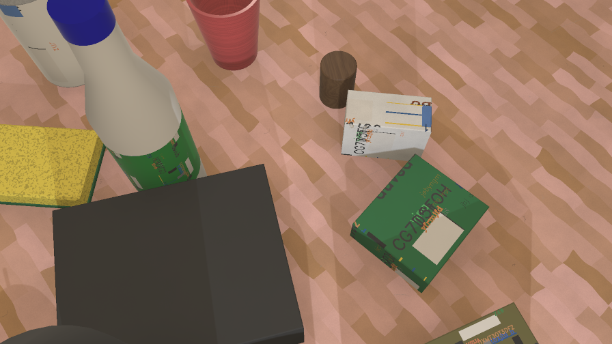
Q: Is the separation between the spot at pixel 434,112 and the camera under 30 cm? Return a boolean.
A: False
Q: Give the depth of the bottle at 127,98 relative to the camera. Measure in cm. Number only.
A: 32.6
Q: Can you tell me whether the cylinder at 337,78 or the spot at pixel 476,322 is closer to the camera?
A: spot at pixel 476,322
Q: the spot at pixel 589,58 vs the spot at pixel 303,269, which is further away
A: spot at pixel 589,58
